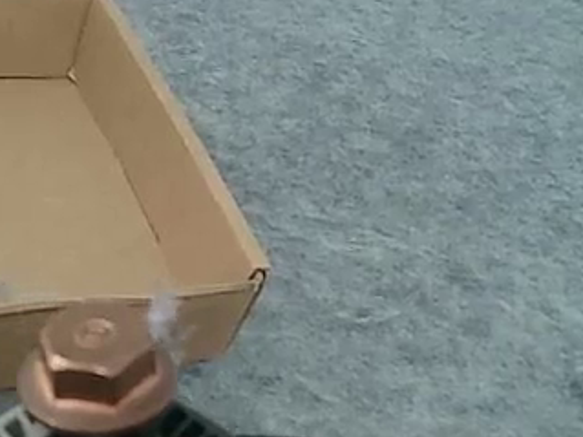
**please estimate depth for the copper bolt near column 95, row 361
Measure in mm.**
Approximately 107 millimeters

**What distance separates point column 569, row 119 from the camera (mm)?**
Approximately 450 millimeters

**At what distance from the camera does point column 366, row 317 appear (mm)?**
Approximately 299 millimeters

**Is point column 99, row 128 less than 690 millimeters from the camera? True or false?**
True

